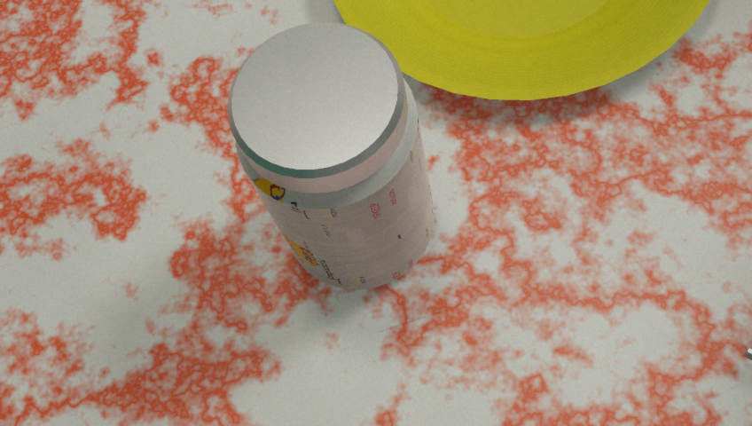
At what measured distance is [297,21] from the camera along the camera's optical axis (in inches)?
16.89

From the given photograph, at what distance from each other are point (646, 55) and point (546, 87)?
0.146ft

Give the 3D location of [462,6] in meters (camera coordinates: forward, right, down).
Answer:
(0.415, 0.040, -0.096)

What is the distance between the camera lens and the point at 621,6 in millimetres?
400

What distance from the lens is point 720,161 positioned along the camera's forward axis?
0.37 metres

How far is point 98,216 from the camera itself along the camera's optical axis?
40.0 cm

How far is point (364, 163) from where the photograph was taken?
10.87 inches

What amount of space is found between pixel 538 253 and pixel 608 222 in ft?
0.10

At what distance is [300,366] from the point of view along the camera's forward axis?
1.182 feet

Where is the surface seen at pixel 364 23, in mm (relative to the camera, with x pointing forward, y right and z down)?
(405, -5, -86)

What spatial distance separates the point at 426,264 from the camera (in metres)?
0.37

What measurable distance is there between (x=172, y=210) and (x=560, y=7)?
0.20m

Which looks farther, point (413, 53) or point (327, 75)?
point (413, 53)

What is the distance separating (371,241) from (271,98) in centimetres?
6.7

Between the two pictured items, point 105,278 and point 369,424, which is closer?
point 369,424

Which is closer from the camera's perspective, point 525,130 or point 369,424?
point 369,424

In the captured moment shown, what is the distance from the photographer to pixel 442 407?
34.7 cm
